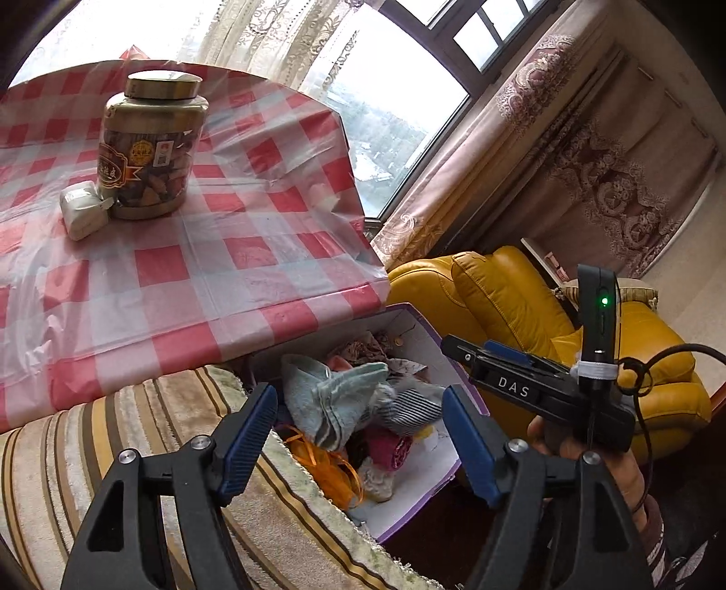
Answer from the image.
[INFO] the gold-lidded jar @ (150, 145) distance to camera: 18.7 centimetres.
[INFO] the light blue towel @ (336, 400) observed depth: 28.6 centimetres.
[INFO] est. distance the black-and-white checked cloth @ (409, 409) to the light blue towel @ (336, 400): 10.4 centimetres.
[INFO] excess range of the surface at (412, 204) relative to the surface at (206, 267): 94.0 centimetres.
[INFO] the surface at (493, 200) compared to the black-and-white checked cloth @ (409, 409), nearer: The black-and-white checked cloth @ (409, 409).
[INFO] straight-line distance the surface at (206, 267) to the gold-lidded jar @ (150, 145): 15.4 centimetres.
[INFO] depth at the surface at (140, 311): 19.6 centimetres.
